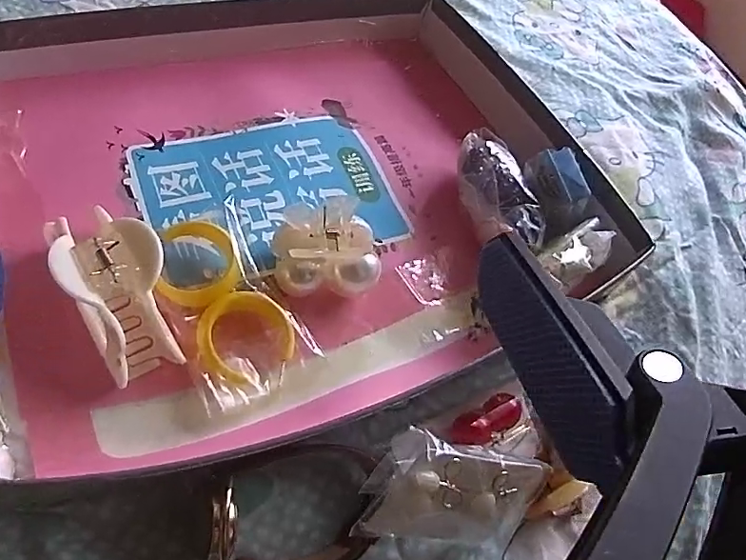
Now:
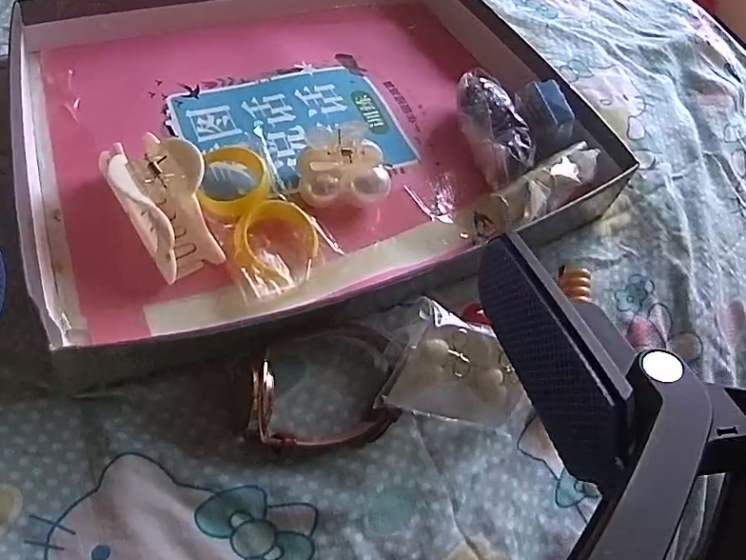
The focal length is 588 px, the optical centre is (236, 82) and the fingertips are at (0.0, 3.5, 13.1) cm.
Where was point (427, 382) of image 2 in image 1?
[412, 513]
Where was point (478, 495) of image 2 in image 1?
out of view
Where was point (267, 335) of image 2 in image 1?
[230, 462]
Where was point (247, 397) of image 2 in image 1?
[206, 523]
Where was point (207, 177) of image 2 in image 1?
[169, 257]
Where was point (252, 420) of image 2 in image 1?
[212, 551]
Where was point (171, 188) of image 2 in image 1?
[123, 282]
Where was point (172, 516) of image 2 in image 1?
out of view
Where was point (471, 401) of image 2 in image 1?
[458, 523]
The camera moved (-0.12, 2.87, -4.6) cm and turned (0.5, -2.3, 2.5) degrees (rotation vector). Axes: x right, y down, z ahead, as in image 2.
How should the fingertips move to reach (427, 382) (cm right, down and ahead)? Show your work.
Match in image 1: (412, 513)
Lens distortion: too large to triangulate
Estimated depth ≈ 19.5 cm
Right of the camera ≈ 7.3 cm
Down from the camera ≈ 11.5 cm
Offset = (right, down, depth) − fingertips = (7.3, 11.5, 19.5) − (0.0, 3.5, 13.1) = (7.3, 8.0, 6.4) cm
Between the fingers? no
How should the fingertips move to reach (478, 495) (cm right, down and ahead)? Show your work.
Match in image 1: out of view, so can't triangulate
Estimated depth ≈ 17.7 cm
Right of the camera ≈ 9.6 cm
Down from the camera ≈ 16.5 cm
Offset = (right, down, depth) − fingertips = (9.6, 16.5, 17.7) − (0.0, 3.5, 13.1) = (9.6, 13.0, 4.6) cm
Between the fingers? no
